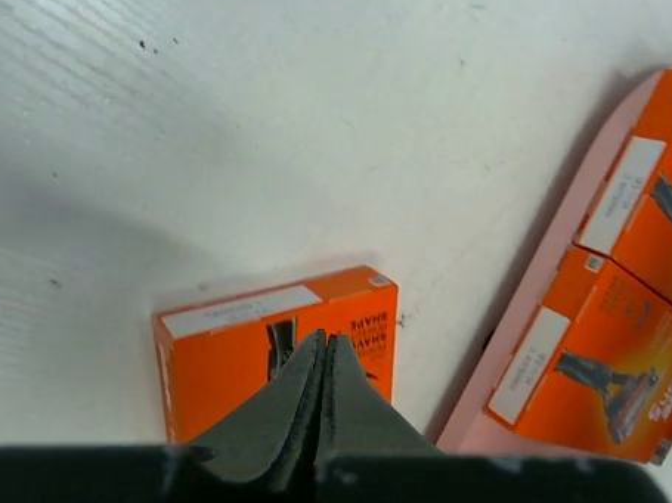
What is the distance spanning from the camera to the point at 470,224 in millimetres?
295

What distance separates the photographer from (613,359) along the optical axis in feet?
1.02

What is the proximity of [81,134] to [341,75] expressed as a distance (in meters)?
0.10

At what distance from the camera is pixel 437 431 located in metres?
0.34

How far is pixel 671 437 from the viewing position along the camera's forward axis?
1.298 ft

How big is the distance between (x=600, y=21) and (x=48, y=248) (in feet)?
0.92

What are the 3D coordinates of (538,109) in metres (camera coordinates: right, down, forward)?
(0.103, -0.072, 0.294)

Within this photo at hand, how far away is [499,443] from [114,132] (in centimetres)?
25.8

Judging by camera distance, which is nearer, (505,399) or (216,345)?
(216,345)

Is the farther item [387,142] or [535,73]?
[535,73]

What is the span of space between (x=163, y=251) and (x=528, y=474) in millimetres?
196

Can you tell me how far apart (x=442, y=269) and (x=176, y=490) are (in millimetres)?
269

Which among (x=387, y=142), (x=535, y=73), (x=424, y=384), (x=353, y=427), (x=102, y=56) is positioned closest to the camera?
(x=353, y=427)

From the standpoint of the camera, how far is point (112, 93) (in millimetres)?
188

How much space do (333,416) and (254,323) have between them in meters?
0.13

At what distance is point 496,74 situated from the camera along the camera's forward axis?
0.891 ft

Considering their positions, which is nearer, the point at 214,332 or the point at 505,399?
the point at 214,332

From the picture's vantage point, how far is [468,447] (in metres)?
0.31

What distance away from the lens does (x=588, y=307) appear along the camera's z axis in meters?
0.28

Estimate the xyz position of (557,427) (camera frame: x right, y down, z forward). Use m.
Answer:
(0.119, 0.094, 0.303)

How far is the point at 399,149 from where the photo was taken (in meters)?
0.26

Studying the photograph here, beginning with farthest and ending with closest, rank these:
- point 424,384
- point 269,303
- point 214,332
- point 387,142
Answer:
point 424,384 > point 387,142 > point 269,303 > point 214,332

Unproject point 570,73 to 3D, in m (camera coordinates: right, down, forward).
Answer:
(0.121, -0.092, 0.298)
